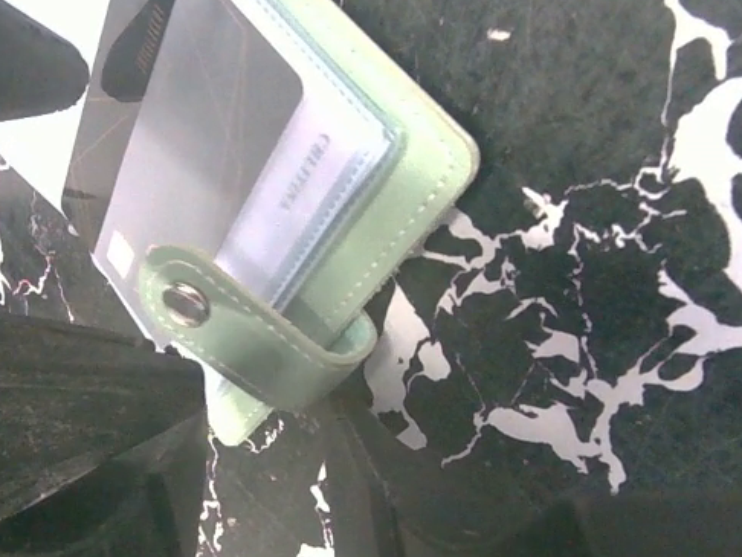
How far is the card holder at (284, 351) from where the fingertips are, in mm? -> 28 mm
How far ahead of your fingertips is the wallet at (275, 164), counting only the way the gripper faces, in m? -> 0.020 m
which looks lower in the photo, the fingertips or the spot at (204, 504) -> the spot at (204, 504)
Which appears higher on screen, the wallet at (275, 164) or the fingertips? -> the wallet at (275, 164)
